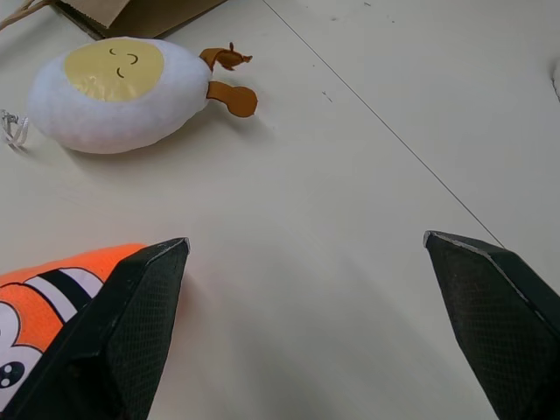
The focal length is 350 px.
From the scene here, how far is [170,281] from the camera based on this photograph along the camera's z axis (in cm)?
8.7

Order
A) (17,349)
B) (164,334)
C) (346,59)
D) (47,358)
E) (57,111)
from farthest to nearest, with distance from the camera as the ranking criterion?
1. (346,59)
2. (57,111)
3. (17,349)
4. (164,334)
5. (47,358)

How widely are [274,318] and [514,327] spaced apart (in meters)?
0.124

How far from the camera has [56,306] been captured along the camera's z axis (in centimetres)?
13.3

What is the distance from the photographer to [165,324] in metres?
0.083

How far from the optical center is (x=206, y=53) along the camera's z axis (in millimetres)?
220

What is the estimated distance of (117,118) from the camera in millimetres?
188

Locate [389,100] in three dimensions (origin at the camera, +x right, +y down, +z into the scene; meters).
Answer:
(0.089, -0.085, 0.267)

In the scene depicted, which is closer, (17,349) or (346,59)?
(17,349)

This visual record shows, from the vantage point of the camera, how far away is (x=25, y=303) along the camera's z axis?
0.430ft

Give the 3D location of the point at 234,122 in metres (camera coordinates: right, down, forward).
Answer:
(-0.027, -0.058, 0.231)

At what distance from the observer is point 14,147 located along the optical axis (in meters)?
0.204

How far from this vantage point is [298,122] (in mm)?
242

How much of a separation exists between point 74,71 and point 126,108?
3.5 centimetres

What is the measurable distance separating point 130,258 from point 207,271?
0.107 metres

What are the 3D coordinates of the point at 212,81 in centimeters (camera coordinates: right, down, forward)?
(-3.9, -8.0, 21.4)

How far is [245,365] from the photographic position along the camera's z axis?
0.535 ft

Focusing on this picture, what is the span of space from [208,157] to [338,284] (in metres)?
0.110

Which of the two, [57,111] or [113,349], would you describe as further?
[57,111]

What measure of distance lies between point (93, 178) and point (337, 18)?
23.9 centimetres

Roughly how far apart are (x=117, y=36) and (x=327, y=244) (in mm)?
220

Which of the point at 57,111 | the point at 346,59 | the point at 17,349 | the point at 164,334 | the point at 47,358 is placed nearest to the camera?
the point at 47,358
